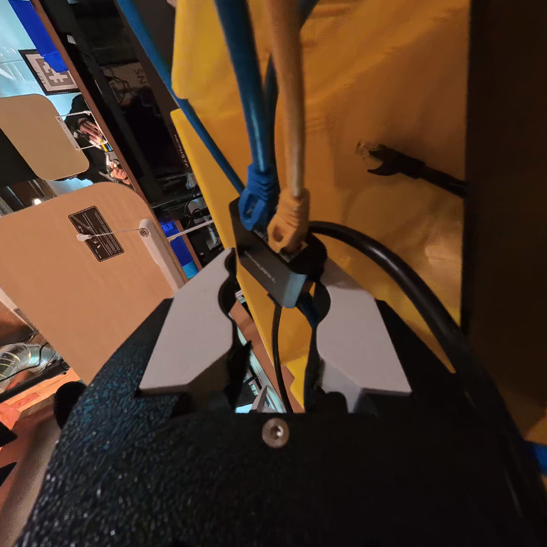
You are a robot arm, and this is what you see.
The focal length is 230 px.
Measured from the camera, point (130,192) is 12.2 inches away.
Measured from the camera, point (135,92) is 47.7 inches away.
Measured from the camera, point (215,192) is 6.1 inches away.
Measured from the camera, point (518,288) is 4.3 inches away.
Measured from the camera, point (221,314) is 3.3 inches away.
